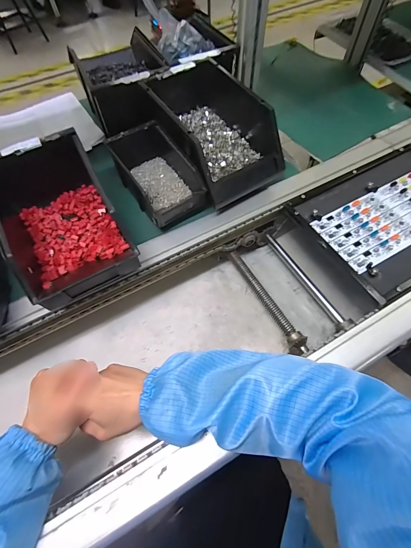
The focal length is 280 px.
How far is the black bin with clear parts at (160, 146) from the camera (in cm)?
49.3
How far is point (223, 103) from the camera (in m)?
0.46
